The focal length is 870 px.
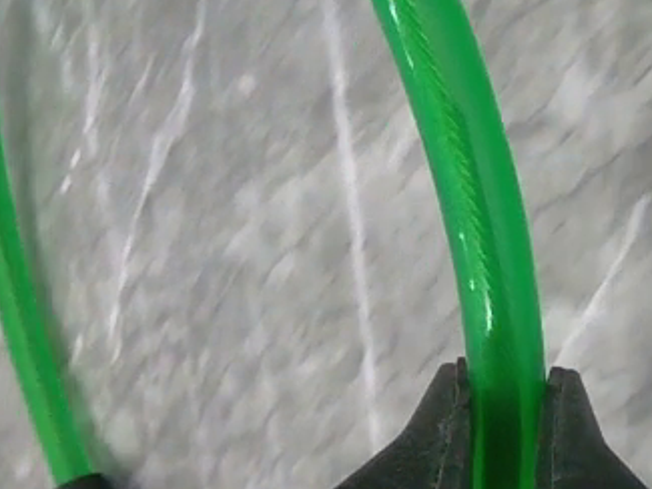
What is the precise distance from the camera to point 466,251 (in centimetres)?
12.5

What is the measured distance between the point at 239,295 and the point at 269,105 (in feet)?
0.191

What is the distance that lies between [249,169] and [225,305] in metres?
0.043

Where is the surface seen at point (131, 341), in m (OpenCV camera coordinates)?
(-0.062, 0.033, 0.313)

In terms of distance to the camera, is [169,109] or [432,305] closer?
[432,305]

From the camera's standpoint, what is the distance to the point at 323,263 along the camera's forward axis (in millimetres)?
250

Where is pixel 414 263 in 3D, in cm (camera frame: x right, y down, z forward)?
(2.3, 0.5, 22.9)

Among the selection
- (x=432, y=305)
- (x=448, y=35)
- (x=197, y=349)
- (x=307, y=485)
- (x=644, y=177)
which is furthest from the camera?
(x=197, y=349)

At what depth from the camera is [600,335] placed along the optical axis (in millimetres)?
194

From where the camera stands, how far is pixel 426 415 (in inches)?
4.57

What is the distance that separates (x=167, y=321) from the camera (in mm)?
298

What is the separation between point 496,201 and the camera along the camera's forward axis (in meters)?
0.123

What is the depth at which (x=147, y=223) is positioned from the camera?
29.9 centimetres

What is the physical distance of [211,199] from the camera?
27.7 centimetres

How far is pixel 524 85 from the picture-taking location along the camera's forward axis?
7.87 inches

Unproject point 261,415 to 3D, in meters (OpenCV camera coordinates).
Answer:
(-0.018, 0.052, 0.275)

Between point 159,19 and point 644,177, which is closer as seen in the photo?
point 644,177

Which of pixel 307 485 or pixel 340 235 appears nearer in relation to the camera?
pixel 340 235

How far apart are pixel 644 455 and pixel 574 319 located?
0.117 ft

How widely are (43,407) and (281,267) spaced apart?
0.124 metres

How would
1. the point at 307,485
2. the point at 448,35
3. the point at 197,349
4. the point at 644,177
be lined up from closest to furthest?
the point at 448,35 < the point at 644,177 < the point at 307,485 < the point at 197,349

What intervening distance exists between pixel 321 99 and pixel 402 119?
27mm
